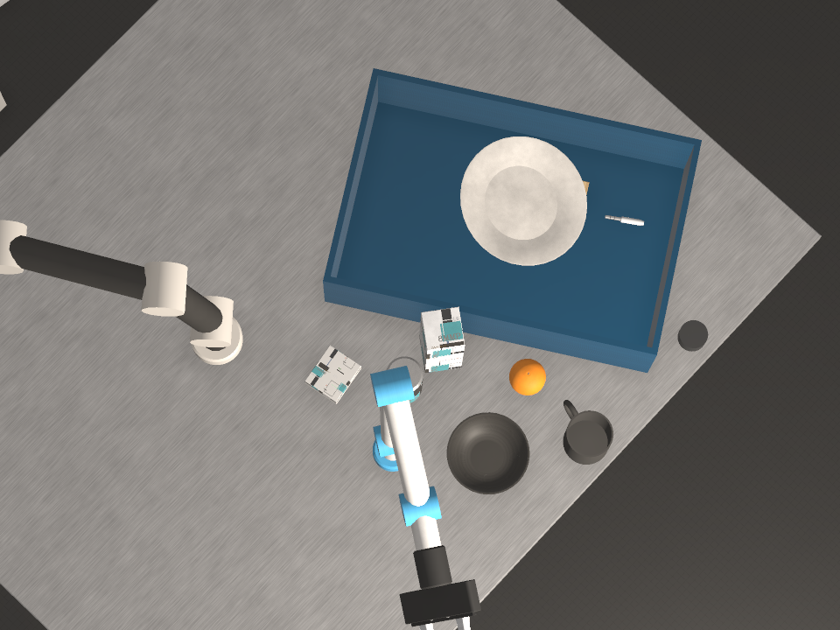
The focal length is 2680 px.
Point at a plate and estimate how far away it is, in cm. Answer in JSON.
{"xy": [523, 200], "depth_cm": 484.6}
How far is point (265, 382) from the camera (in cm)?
484.2
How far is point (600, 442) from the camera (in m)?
4.825
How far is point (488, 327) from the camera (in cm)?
477.9
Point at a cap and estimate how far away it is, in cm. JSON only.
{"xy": [692, 335], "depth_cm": 484.0}
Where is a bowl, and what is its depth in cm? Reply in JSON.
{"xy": [487, 453], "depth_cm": 481.7}
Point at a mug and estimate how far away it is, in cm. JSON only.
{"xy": [586, 435], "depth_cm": 482.7}
